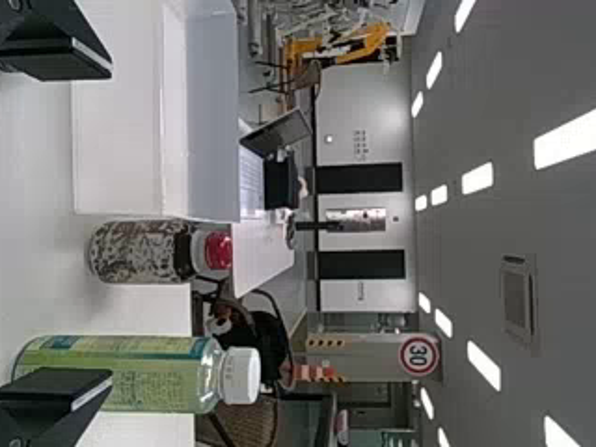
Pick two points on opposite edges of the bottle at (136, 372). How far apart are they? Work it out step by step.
Physical size ≈ 5.0 cm
Opposite edges: (136, 410), (137, 337)
Size in pixels = √((137 - 136)² + (410 - 337)²) = 73 px
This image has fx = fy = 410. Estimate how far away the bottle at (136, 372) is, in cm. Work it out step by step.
Distance from the camera = focal length · physical size / size in pixels = 410 · 5.0 / 73 = 28.1 cm
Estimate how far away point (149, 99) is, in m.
0.376
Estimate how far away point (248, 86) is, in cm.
432.8
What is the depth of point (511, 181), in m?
3.889
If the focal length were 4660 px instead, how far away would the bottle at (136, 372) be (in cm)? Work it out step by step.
Distance from the camera = focal length · physical size / size in pixels = 4660 · 5.0 / 73 = 319.2 cm
